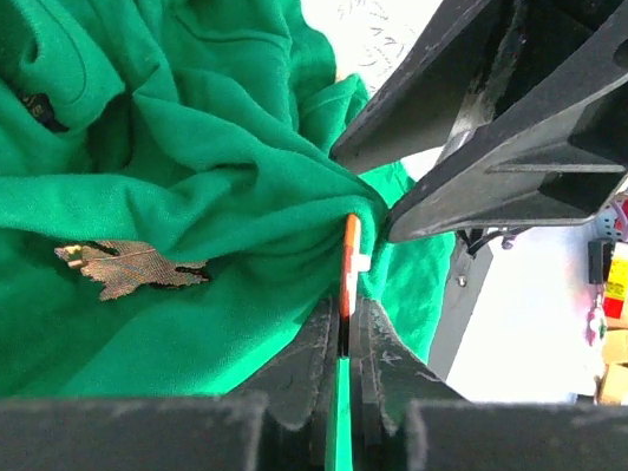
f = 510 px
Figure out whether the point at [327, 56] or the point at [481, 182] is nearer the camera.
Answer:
point at [481, 182]
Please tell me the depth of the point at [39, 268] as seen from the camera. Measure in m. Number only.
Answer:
0.177
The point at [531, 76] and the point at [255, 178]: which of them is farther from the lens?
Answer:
point at [531, 76]
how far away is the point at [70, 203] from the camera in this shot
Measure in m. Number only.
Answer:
0.145
